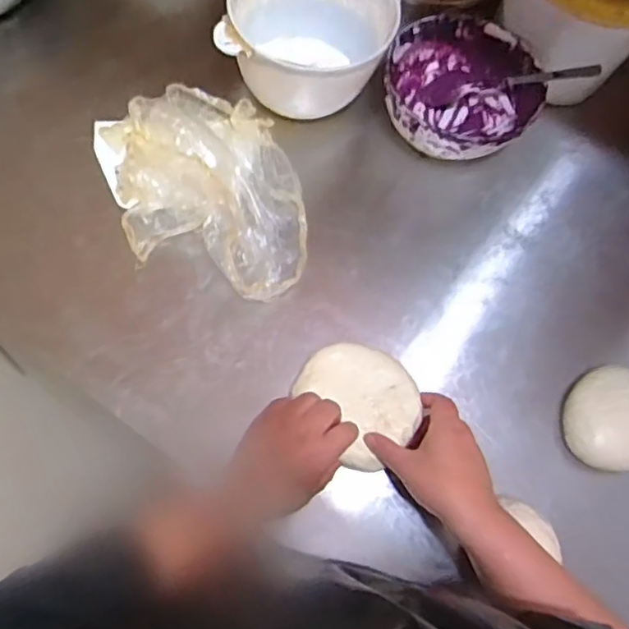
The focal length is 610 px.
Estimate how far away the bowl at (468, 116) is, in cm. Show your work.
Opposite edges: (383, 86), (546, 86)
Physical span ≈ 19.3 cm
Span in pixels = 546 − 383 = 163 px
Depth = focal length × physical span / span in pixels = 610 × 19.3 / 163 = 72.2 cm
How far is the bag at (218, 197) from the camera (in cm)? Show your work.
Opposite edges: (245, 98), (247, 299)
Physical span ≈ 22.5 cm
Span in pixels = √((247 − 245)² + (299 − 98)²) = 201 px
Depth = focal length × physical span / span in pixels = 610 × 22.5 / 201 = 68.3 cm
